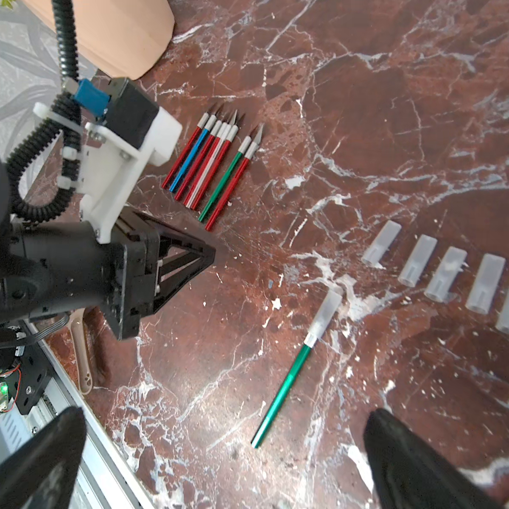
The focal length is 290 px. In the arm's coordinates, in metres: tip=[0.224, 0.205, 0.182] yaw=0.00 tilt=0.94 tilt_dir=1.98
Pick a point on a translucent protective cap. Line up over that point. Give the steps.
Translucent protective cap: pixel (329, 308)
Where the gripper would land: (324, 394)
Gap right in the picture ≈ 0.014 m
Gap up in the picture ≈ 0.064 m
Picture right, in the arm's axes = (cos(yaw), sin(yaw)) = (cos(0.00), sin(0.00)) = (1.000, 0.000)
Picture up, in the arm's axes = (-sin(yaw), cos(yaw)) = (0.000, 1.000)
Move = gap right × picture right + gap up × picture up = 0.014 × (1.000, 0.000) + 0.064 × (0.000, 1.000) = (0.014, 0.064) m
New position = tip + move = (0.224, 0.205) + (0.014, 0.064) = (0.238, 0.269) m
Length of the move = √(0.014² + 0.064²) = 0.066 m
Lined up before moving (within 0.02 m)? 0.066 ≥ 0.02, so no
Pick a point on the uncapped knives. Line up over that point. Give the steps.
Uncapped knives: pixel (212, 162)
Where the gripper would land: (324, 394)
Gap right in the picture ≈ -0.107 m
Gap up in the picture ≈ 0.251 m
Picture right, in the arm's axes = (cos(yaw), sin(yaw)) = (cos(0.00), sin(0.00)) = (1.000, 0.000)
Picture up, in the arm's axes = (-sin(yaw), cos(yaw)) = (0.000, 1.000)
Move = gap right × picture right + gap up × picture up = -0.107 × (1.000, 0.000) + 0.251 × (0.000, 1.000) = (-0.107, 0.251) m
New position = tip + move = (0.224, 0.205) + (-0.107, 0.251) = (0.117, 0.456) m
Length of the move = √((-0.107)² + 0.251²) = 0.273 m
Lined up before moving (within 0.02 m)? 0.273 ≥ 0.02, so no
